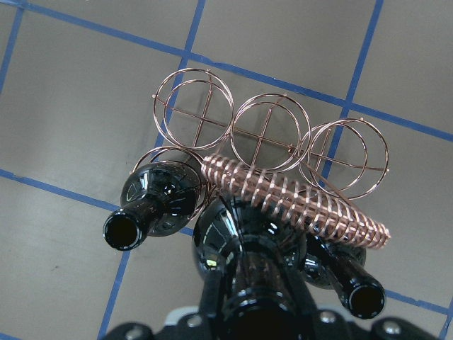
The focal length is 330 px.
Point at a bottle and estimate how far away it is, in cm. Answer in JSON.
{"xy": [161, 191], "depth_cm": 28.4}
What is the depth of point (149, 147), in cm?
46.7
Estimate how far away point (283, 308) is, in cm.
11.2
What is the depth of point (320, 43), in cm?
45.2
